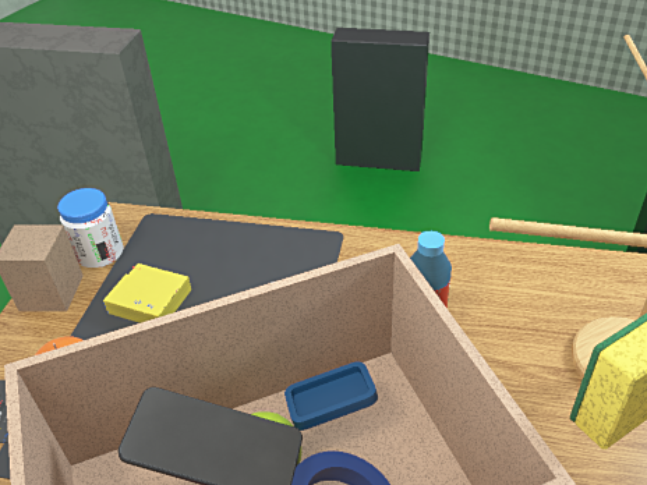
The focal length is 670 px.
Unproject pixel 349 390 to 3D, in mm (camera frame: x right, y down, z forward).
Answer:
(27, 157, 714)

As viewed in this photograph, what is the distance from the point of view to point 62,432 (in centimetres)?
68.8

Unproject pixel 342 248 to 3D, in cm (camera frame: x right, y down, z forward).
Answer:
(2.7, 0.9, 97.1)

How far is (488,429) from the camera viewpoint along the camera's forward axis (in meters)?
0.607

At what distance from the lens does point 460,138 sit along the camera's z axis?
2.852 meters

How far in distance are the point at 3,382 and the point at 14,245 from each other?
0.170m

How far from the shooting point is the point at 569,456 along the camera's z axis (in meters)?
0.712

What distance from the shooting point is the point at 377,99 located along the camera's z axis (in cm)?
250.5

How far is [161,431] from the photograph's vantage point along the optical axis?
62.4 centimetres

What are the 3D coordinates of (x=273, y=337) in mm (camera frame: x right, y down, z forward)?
(-53, 102, 721)

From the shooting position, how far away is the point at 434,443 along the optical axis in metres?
0.724

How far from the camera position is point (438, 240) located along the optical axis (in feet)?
2.513

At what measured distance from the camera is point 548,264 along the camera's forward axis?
929 millimetres
